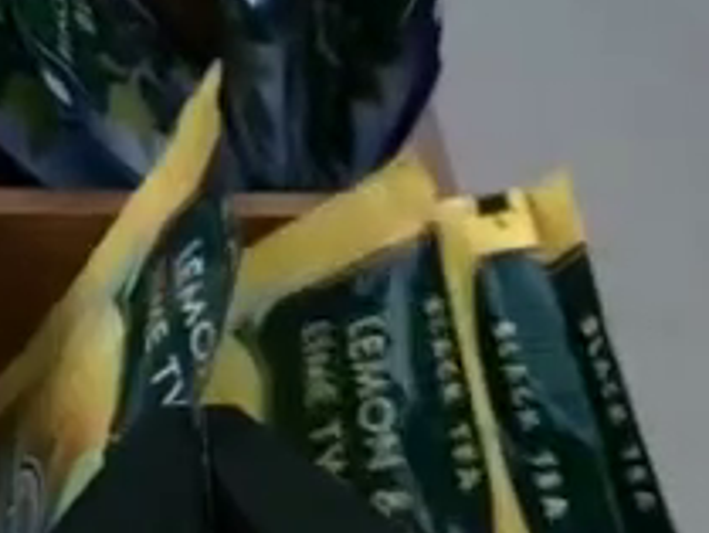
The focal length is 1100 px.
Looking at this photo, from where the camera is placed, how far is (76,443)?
0.409 feet

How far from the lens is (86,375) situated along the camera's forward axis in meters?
0.13

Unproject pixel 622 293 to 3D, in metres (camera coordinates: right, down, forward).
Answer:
(0.050, 0.005, 0.230)

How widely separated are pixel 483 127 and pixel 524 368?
12.4cm

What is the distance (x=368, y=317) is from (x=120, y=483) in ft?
0.19

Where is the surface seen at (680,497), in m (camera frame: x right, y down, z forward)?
(0.054, 0.040, 0.206)

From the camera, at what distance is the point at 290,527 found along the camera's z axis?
0.257 feet

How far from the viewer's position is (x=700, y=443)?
214mm

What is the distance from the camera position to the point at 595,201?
0.795ft

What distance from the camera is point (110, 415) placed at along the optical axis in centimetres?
12.2

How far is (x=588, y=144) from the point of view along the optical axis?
0.828 ft

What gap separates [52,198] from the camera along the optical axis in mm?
146

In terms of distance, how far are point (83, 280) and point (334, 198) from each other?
35 mm

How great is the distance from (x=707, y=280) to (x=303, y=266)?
4.70 inches

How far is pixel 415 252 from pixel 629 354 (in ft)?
0.30

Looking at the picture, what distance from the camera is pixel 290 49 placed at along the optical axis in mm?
170

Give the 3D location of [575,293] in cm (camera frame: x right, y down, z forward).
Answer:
(2.5, 0.3, 14.0)

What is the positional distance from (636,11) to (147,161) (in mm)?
164
